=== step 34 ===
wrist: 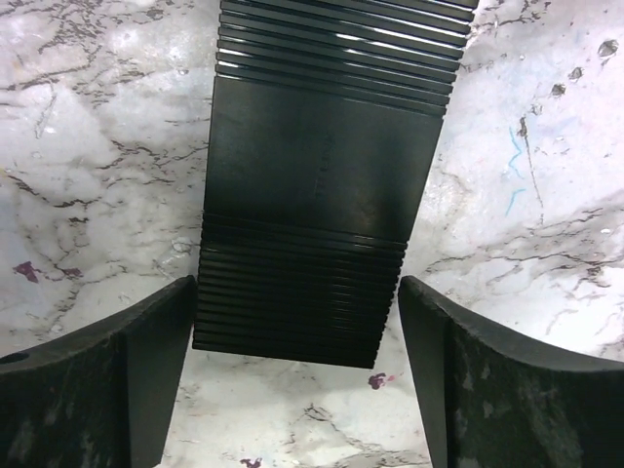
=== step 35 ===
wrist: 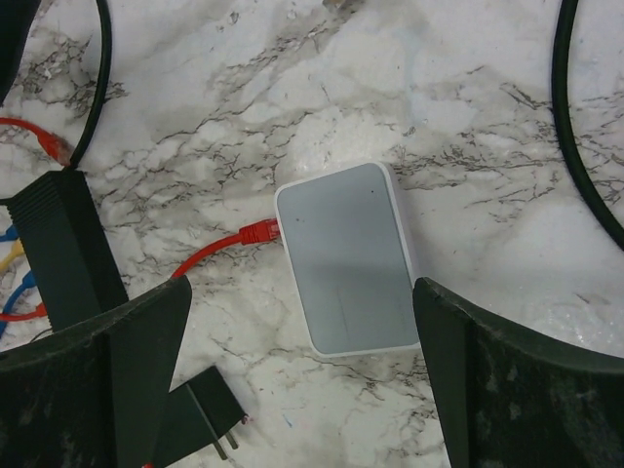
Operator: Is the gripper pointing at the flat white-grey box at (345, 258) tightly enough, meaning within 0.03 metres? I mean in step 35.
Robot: no
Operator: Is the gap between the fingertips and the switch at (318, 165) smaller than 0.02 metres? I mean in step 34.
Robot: no
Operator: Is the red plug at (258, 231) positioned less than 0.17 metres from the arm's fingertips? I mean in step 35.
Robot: yes
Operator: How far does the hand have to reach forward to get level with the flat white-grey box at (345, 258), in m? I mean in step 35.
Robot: It's 0.045 metres.
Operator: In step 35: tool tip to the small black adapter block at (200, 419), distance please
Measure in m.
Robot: 0.163 metres away.
